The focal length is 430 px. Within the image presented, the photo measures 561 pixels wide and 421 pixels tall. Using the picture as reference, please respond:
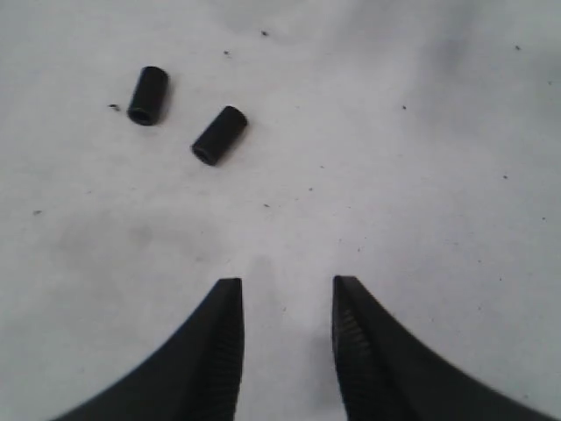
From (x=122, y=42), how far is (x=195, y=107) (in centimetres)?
7.5

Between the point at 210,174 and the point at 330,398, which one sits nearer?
the point at 330,398

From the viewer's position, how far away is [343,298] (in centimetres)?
10.1

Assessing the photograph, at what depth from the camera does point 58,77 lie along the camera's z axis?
0.910 feet

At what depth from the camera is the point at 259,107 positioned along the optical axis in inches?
10.34

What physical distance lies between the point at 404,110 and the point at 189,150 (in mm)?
128

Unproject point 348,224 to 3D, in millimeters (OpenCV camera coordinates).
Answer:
(35, 17, 226)

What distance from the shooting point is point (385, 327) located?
0.09 m

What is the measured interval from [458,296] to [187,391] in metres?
0.17

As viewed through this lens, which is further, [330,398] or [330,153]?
[330,153]

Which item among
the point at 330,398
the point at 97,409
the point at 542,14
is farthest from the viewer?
the point at 542,14

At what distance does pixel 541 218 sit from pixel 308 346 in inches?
5.33

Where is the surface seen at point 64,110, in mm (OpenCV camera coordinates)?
(-132, -50, 266)

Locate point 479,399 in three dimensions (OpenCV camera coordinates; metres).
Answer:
(0.029, 0.030, 0.063)

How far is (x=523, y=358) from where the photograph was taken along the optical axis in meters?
0.20

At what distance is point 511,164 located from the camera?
238mm

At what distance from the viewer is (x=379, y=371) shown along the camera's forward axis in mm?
73

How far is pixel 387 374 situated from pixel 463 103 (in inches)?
8.74

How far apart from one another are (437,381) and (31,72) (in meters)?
0.30

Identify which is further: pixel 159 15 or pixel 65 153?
pixel 159 15

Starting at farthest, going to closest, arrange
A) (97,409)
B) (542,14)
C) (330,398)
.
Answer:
(542,14) > (330,398) > (97,409)

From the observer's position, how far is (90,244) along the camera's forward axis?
227mm

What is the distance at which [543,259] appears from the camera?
0.703 feet
